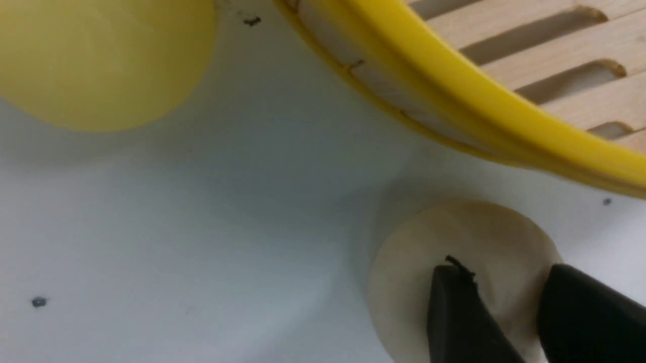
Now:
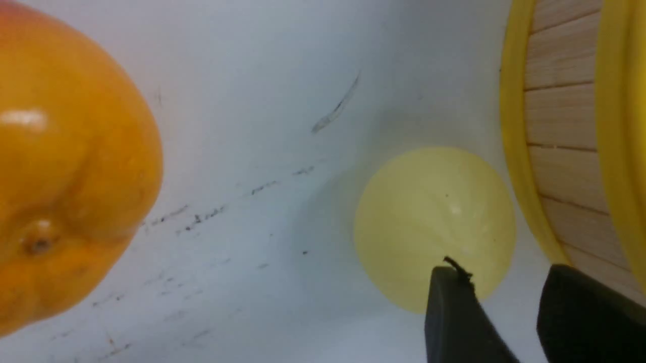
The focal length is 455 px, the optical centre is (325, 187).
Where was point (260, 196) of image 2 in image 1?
out of view
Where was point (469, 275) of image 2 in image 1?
on the gripper
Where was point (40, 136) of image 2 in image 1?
out of view
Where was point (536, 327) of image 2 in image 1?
on the gripper
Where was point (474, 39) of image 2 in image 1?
out of view
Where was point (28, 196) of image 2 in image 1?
out of view
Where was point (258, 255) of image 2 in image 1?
out of view
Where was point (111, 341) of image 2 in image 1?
out of view
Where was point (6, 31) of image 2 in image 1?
out of view
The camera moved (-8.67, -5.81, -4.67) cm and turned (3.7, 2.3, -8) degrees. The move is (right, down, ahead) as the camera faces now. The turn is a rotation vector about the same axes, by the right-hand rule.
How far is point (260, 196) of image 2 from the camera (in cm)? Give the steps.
Match in image 1: out of view, so can't triangulate
Depth ≈ 16.5 cm
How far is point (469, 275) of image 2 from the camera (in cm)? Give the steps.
Match in image 1: it moves with the camera, so can't triangulate
Depth ≈ 13.5 cm
